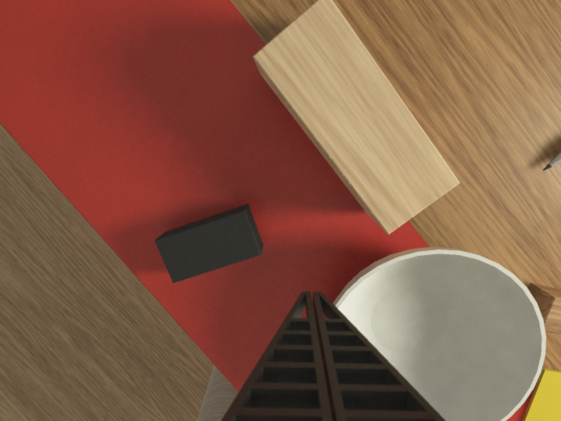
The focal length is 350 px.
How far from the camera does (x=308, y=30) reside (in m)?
0.206

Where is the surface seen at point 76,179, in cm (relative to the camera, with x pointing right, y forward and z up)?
(-17.0, 29.5, 2.6)

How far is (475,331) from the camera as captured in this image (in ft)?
0.996

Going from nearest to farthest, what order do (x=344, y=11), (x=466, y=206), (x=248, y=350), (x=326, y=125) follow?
1. (x=326, y=125)
2. (x=344, y=11)
3. (x=466, y=206)
4. (x=248, y=350)

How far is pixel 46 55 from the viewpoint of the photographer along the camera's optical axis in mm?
275

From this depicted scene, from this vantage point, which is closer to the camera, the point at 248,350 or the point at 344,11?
the point at 344,11

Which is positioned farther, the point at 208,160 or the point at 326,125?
the point at 208,160

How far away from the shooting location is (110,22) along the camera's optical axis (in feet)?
0.884

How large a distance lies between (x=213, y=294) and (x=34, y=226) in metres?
0.971

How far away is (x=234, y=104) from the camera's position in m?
0.280

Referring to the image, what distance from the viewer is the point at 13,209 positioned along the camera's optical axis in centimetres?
102.1

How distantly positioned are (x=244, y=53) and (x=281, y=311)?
21.7 cm

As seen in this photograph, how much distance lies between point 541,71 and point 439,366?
25.5cm

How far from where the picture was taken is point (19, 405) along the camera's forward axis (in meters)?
1.162

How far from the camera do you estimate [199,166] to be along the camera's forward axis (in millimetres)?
291

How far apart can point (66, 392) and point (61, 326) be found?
0.237 metres

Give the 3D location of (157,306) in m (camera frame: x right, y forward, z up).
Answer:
(-0.375, 1.077, -0.290)
